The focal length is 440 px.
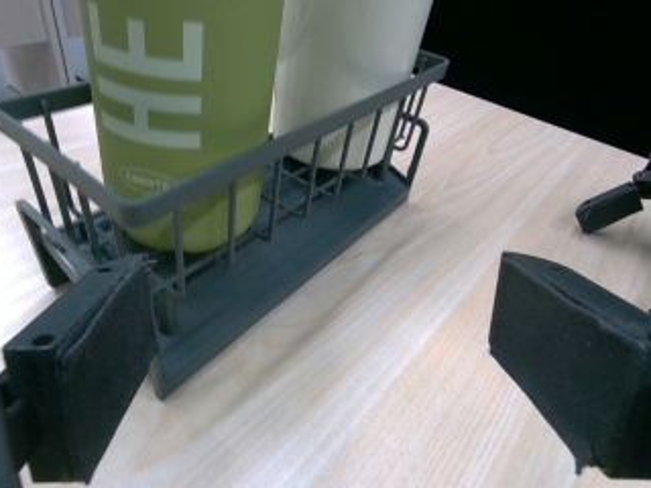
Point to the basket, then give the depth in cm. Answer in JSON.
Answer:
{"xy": [265, 253], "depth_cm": 24.2}

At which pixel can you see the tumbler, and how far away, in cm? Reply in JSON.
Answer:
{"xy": [346, 70], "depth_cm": 22.5}

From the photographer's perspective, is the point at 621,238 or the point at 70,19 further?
the point at 70,19

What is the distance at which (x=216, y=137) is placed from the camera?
15.6cm

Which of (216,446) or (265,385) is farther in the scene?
(265,385)

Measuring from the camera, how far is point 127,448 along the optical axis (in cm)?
17.2

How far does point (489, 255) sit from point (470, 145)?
0.552 feet

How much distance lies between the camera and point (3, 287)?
0.718ft

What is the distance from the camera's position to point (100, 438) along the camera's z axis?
0.236 feet

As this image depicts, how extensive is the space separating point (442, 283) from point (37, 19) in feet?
5.501

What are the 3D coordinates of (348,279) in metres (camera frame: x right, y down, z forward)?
(0.013, 0.021, 0.268)

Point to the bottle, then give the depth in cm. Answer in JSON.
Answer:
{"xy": [184, 100], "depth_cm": 14.3}

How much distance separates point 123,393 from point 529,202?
1.193 ft

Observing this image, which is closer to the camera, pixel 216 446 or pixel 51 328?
pixel 51 328

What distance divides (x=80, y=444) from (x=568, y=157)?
1.599 ft

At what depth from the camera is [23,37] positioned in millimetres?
1363

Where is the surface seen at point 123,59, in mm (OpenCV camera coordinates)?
(-65, -59, 136)

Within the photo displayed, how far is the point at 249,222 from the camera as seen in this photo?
20.1 centimetres

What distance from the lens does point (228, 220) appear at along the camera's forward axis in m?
0.177

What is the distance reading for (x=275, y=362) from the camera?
0.215 meters
